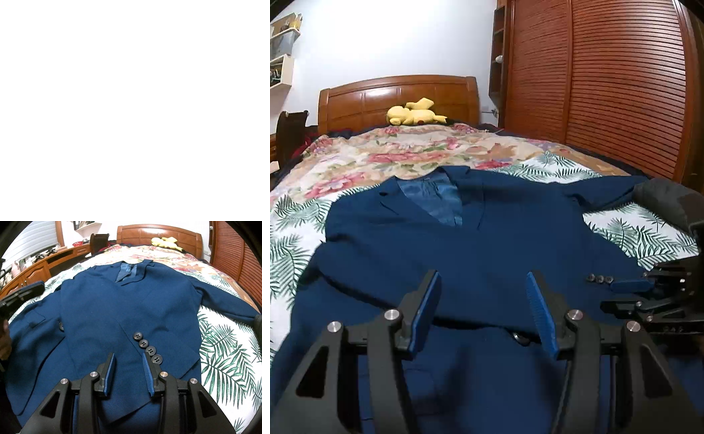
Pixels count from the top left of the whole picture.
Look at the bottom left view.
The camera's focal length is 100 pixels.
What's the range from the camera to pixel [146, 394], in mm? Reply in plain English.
Seen from the camera, pixel [146, 394] lies at a depth of 84 millimeters.

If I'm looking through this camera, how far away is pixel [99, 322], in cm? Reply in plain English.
Seen from the camera, pixel [99, 322] lies at a depth of 15.4 centimeters.

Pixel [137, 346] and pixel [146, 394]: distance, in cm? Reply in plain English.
Measured in 3D, the distance from pixel [137, 346] to pixel [146, 394] is 6.1 centimeters.

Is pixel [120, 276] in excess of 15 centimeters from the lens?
Yes

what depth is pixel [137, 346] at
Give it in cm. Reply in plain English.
The range from the camera to pixel [137, 346] is 12.6 centimeters.

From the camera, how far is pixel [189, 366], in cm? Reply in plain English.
From the lens, pixel [189, 366] is about 9.4 centimeters away.

